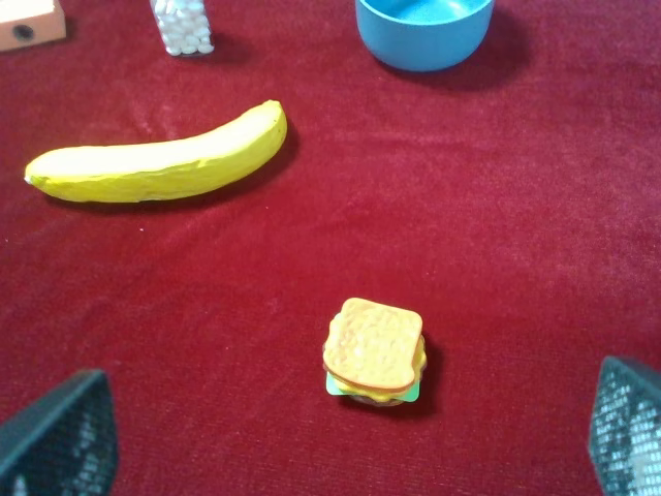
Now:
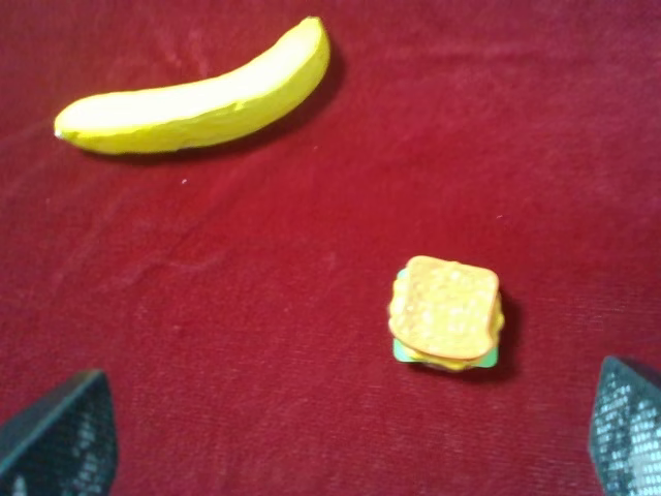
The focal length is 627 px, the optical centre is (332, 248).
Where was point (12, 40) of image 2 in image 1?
out of view
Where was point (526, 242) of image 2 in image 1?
[449, 296]
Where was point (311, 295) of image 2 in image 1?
[252, 335]
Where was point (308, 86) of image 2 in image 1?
[264, 154]
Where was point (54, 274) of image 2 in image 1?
[3, 307]
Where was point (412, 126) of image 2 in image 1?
[354, 195]
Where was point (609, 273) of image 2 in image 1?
[521, 326]
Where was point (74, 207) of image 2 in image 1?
[32, 247]
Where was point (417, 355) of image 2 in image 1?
[347, 387]
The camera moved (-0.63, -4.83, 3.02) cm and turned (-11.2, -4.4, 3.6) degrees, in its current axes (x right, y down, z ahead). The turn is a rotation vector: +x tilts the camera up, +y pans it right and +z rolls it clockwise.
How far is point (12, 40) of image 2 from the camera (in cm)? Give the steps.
Same point in image 1: out of view, so can't triangulate
Depth by eye ~ 48.3 cm
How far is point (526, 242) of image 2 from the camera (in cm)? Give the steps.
Same point in image 1: (449, 296)
Lens distortion: small
With the camera's turn undone = (449, 296) rotated by (11.2, 4.4, -3.6) degrees = (500, 164)
Disparity in y = 164 - 242 = -78 px
Pixels from centre = 164 - 248 = -84 px
Depth = (focal length * move down - pixels from centre * move ahead) / disparity = (627 * (-4.83) - (-84) * 3.02) / (-78) = (-3028.41 - (-253.68)) / (-78) = -2774.73 / (-78) = 35.6 cm
